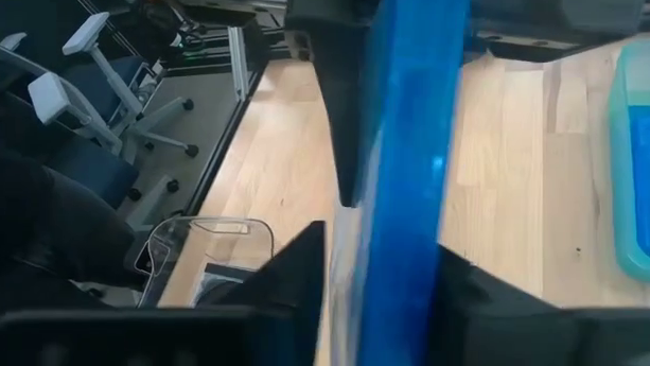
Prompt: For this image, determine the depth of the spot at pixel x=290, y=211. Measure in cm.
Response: Seen from the camera, the spot at pixel x=290, y=211 lies at a depth of 49 centimeters.

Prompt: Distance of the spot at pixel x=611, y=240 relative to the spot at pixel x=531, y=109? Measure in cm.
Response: The segment joining the spot at pixel x=531, y=109 and the spot at pixel x=611, y=240 has a length of 19 centimeters.

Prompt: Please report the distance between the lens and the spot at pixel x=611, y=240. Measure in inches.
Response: The spot at pixel x=611, y=240 lies at roughly 14 inches from the camera.

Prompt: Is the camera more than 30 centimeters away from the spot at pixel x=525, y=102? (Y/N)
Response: Y

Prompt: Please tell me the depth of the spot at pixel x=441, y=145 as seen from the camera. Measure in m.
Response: The camera is separated from the spot at pixel x=441, y=145 by 0.08 meters.

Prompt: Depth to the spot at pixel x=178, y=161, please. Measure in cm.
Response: The spot at pixel x=178, y=161 is at a depth of 191 centimeters.

